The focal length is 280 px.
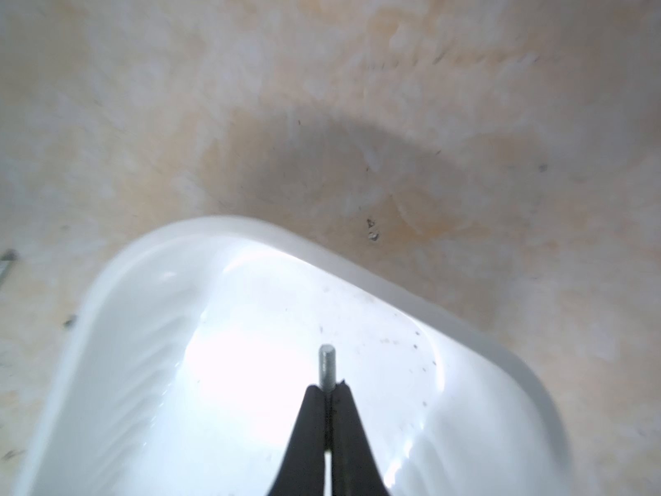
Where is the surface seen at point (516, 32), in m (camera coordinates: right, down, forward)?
(0.090, -0.098, 0.139)

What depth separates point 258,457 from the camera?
0.514ft

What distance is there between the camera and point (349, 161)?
0.468ft

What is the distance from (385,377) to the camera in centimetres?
15.4

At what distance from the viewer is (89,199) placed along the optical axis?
5.50 inches

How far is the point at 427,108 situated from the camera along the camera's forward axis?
0.14 metres

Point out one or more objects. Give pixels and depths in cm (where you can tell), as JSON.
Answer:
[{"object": "thin grey metal screw", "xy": [327, 363], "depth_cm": 9.5}, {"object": "shallow white plastic tub", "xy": [136, 344]}]

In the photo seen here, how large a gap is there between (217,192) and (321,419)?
0.367ft

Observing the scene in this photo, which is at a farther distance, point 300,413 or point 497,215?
point 497,215

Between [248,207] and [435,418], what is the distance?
0.15 metres

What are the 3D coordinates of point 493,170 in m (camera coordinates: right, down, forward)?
(0.082, -0.037, 0.146)

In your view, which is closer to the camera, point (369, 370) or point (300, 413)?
point (300, 413)

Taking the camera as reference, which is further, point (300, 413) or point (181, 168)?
point (181, 168)

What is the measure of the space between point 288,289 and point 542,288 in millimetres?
133

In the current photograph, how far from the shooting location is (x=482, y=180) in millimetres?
146

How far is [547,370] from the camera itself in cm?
15.8

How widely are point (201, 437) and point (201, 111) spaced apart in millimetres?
166

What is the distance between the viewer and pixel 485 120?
0.14 metres
